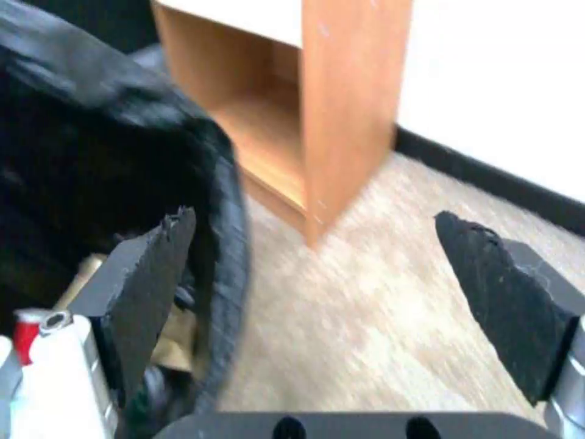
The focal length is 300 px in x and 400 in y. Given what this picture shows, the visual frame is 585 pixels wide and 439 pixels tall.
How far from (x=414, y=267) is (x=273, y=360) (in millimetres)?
268

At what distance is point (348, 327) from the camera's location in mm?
454

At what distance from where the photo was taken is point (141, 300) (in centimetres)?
8.9

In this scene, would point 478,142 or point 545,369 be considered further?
point 478,142

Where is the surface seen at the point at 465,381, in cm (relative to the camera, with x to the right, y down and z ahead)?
(23.3, 16.4, 39.7)

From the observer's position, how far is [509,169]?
0.576 m

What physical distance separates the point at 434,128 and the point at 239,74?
0.501 meters

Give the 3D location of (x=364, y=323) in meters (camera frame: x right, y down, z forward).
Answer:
(0.110, 0.120, 0.457)

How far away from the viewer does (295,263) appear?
20.97 inches

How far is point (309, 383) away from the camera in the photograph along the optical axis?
1.338ft

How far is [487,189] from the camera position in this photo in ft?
2.004

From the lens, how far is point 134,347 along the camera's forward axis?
0.279 ft

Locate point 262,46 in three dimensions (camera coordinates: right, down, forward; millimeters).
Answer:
(-84, -364, 827)

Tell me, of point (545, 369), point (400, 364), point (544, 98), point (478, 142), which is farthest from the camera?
point (478, 142)

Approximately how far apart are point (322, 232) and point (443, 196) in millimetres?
271

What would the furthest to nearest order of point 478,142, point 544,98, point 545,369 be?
point 478,142 > point 544,98 > point 545,369

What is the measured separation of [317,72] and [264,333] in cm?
30.5

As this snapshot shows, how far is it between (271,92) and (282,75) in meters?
0.078

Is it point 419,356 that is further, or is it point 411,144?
point 411,144

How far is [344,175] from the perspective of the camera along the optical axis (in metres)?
0.572

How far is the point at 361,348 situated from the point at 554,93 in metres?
0.448

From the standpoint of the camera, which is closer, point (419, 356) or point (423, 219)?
point (419, 356)

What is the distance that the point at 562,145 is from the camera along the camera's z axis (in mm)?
506
